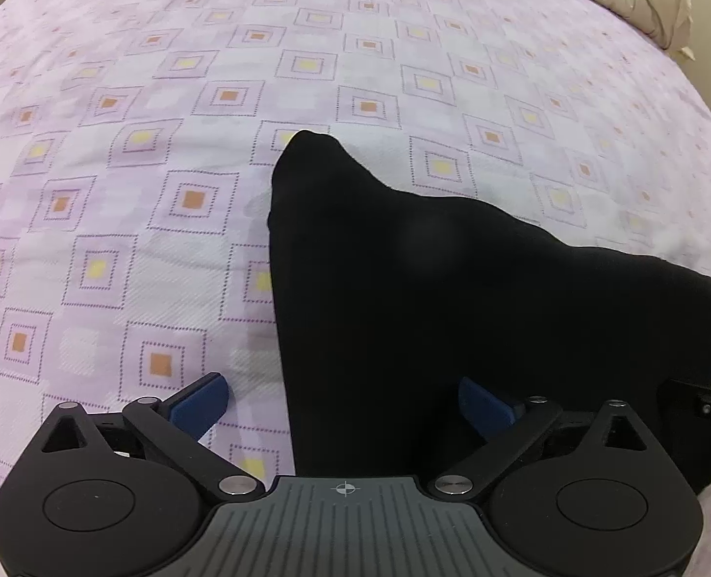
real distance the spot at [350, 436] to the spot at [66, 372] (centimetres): 12
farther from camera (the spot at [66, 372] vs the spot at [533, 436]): spot at [66, 372]
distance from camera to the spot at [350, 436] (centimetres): 12
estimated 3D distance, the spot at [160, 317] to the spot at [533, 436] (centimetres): 14
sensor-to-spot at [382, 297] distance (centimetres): 14
